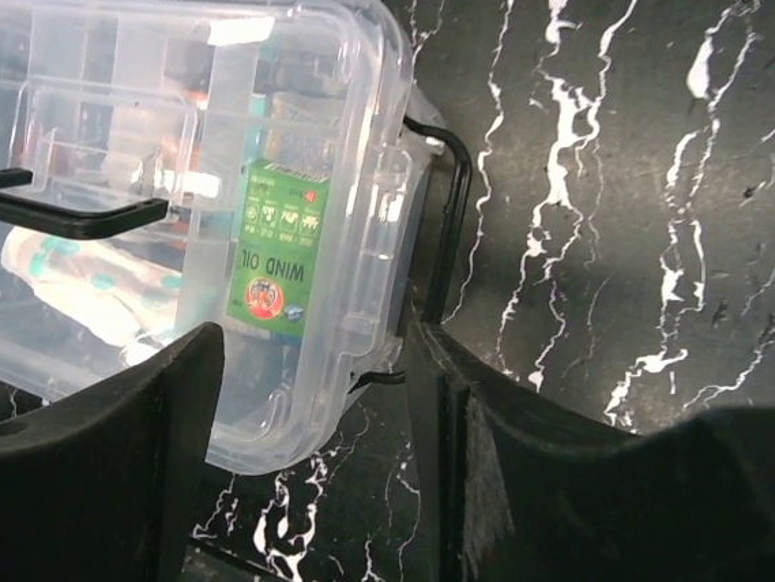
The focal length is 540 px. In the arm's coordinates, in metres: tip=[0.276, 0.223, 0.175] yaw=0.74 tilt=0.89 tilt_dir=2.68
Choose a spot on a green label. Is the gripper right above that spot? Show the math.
Green label: at (285, 199)
Going straight down, the gripper lands at: (361, 314)
Offset right in the image ≈ -0.027 m
Offset up in the image ≈ 0.039 m
Image right, in the arm's axes = (cos(yaw), sin(yaw)) = (cos(0.74), sin(0.74)) = (0.738, 0.674)
Image up, in the arm's axes = (-sin(yaw), cos(yaw)) = (-0.674, 0.738)
Move = offset right × image right + offset up × image up = -0.027 × (0.738, 0.674) + 0.039 × (-0.674, 0.738) = (-0.046, 0.011) m
Target = tip + move = (0.276, 0.223) + (-0.046, 0.011) = (0.230, 0.234) m
Distance to move = √((-0.046)² + 0.011²) = 0.047 m
Lined up (within 0.02 m)? 0.047 ≥ 0.02, so no
